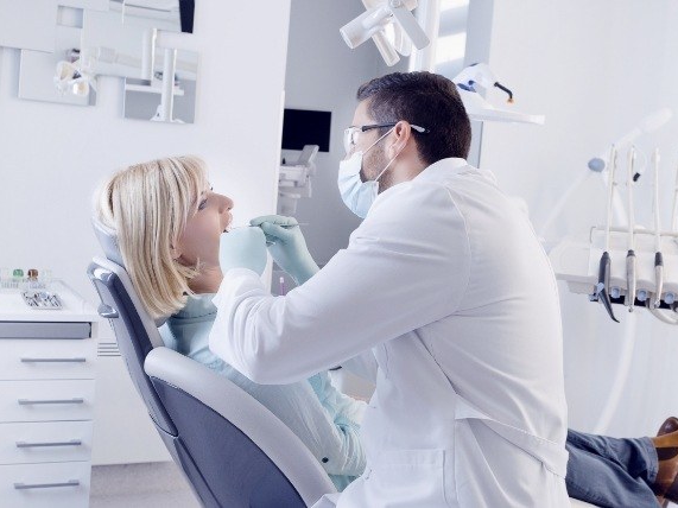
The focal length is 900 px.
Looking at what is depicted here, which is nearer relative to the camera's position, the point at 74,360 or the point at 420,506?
the point at 420,506

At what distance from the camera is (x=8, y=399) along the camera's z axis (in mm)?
2285

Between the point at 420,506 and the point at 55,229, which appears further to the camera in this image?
the point at 55,229

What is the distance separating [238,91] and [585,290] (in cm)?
137

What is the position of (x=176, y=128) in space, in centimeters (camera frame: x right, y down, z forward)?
(-56, -43, 312)

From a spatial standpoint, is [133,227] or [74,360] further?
[74,360]

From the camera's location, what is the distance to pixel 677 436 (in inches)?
84.1

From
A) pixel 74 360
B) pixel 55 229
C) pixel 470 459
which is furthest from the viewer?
pixel 55 229

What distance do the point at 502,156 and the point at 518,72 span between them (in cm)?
34

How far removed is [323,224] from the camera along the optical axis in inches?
243

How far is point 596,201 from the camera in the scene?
12.1 feet

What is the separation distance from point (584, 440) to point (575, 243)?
2.68 ft

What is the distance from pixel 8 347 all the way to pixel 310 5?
4.27 meters

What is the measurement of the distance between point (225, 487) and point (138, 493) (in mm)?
1725

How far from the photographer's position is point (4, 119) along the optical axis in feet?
9.51

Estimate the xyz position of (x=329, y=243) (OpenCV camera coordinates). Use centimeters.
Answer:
(-7, -7, 619)

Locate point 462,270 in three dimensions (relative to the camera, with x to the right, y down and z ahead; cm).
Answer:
(17, 2, 121)

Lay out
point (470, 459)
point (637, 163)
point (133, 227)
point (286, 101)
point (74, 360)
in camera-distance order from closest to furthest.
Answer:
point (470, 459) < point (133, 227) < point (74, 360) < point (637, 163) < point (286, 101)

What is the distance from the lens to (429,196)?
1.25 meters

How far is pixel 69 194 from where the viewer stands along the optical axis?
301 centimetres

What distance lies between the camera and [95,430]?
10.2ft

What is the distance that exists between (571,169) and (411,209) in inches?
104

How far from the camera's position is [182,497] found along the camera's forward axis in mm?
3025
